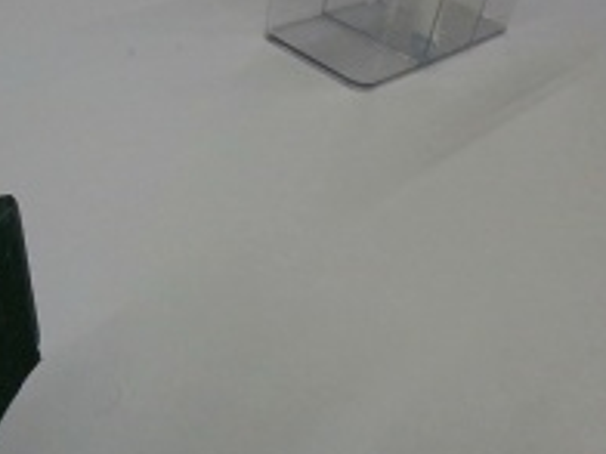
distance from camera to the surface at column 69, row 66:
260 mm.
measured depth of the surface at column 357, row 205:
219 mm.
dist the surface at column 51, row 449 to the surface at column 588, row 230:
183 mm.
farther target (the surface at column 573, row 131, the surface at column 51, row 449):
The surface at column 573, row 131.
